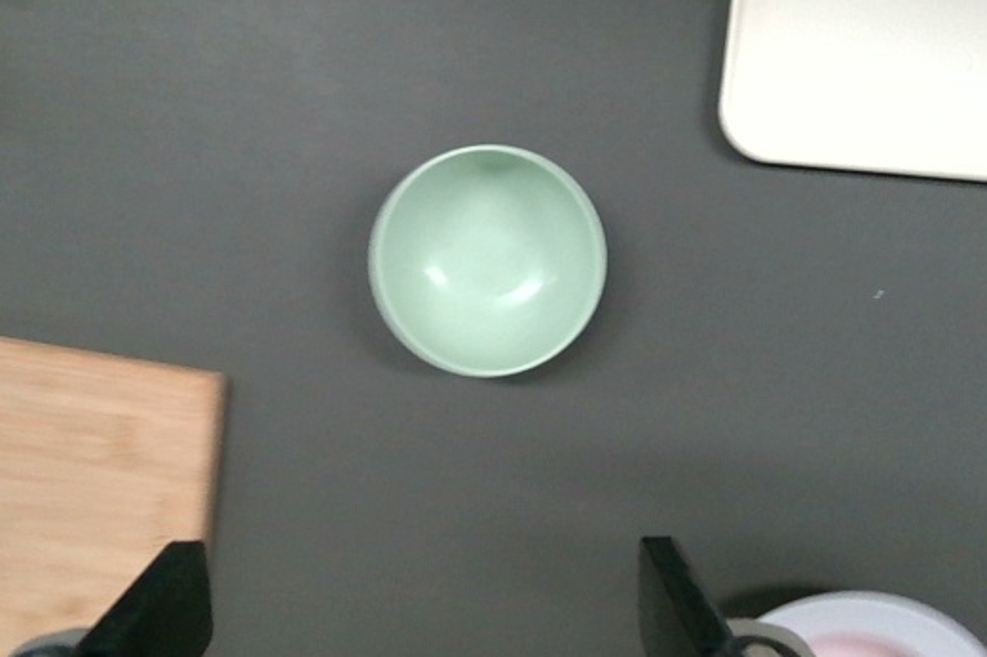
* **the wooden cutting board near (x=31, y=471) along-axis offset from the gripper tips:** 33 cm.
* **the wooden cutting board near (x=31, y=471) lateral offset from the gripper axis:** 29 cm to the left.
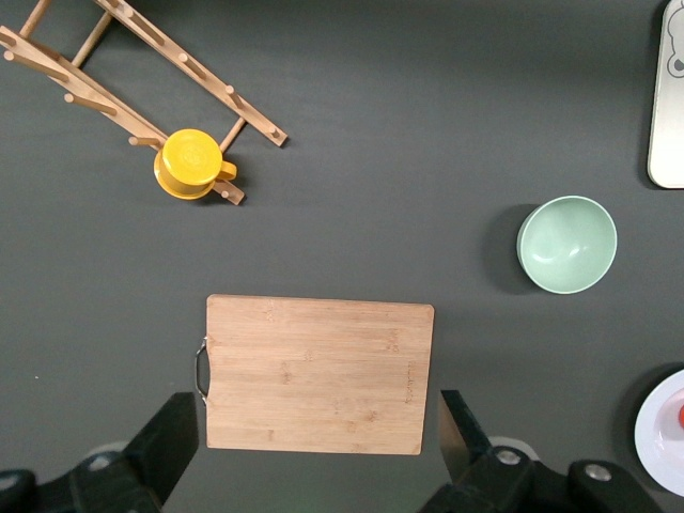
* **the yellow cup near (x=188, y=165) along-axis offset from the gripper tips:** 33 cm.
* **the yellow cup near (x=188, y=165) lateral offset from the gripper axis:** 17 cm to the left.
